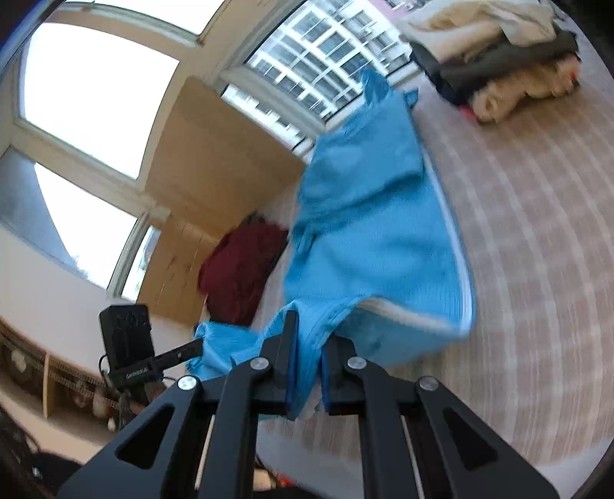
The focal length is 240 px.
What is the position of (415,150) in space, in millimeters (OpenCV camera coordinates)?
(159, -156, 297)

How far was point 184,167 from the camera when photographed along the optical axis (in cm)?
62.3

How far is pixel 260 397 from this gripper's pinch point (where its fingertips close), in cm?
6.6

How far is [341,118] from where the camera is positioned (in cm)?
53.2

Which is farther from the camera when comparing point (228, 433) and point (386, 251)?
point (386, 251)

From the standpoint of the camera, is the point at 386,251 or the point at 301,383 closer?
the point at 301,383

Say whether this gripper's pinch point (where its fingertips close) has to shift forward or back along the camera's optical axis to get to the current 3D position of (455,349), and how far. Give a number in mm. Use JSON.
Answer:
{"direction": "forward", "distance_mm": 51}

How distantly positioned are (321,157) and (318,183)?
63 millimetres

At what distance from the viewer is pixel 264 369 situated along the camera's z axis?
2.91 inches

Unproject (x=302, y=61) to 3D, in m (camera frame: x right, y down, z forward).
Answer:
(-0.012, -0.486, 0.442)

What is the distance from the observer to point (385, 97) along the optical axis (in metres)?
0.390

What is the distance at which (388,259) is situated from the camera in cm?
27.3

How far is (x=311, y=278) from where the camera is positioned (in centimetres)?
37.6

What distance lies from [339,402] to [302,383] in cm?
2.6

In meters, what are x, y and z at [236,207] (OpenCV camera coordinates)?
(-0.233, -0.162, 0.742)

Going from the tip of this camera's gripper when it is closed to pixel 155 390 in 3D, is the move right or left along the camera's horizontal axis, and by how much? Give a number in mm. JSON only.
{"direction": "left", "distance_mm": 156}

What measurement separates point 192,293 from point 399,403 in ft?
3.084

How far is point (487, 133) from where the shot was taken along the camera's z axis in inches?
8.52

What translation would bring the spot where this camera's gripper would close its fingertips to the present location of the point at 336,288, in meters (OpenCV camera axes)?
(0.040, 0.007, 0.193)

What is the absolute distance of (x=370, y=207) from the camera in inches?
13.36

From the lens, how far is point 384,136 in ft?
1.183

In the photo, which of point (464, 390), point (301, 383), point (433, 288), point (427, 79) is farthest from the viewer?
point (427, 79)

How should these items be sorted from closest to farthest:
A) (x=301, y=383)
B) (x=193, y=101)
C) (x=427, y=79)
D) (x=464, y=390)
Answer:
1. (x=301, y=383)
2. (x=464, y=390)
3. (x=427, y=79)
4. (x=193, y=101)

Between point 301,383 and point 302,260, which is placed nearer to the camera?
point 301,383

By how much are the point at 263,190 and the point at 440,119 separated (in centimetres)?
52.2

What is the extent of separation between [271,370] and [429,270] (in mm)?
210

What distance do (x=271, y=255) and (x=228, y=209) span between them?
0.355 meters
